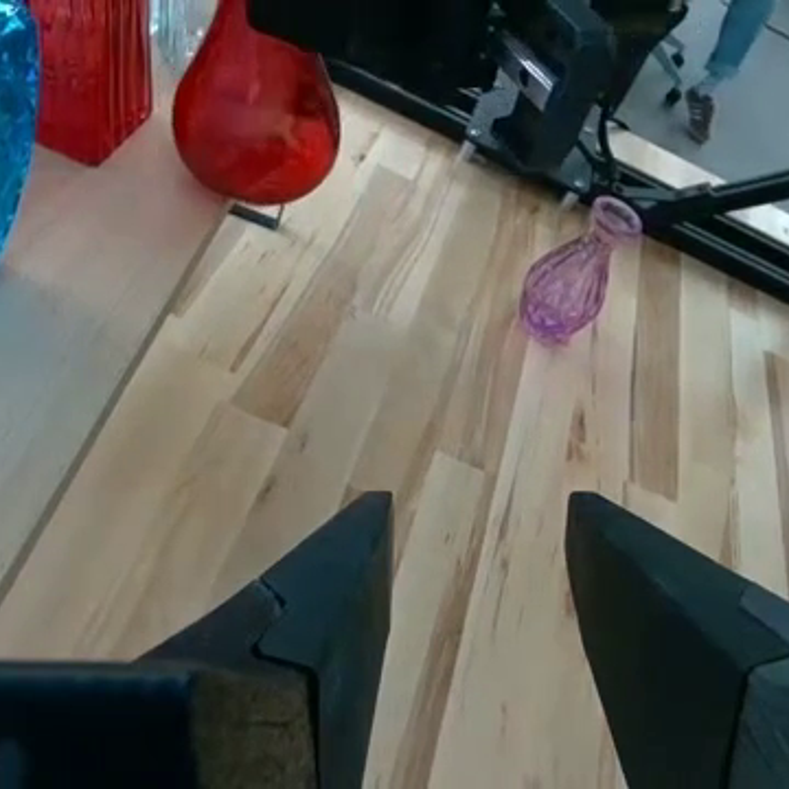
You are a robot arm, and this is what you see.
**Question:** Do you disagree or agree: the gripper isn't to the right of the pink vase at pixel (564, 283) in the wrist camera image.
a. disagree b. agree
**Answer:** b. agree

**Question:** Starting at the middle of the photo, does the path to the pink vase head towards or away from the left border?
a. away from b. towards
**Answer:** a. away from

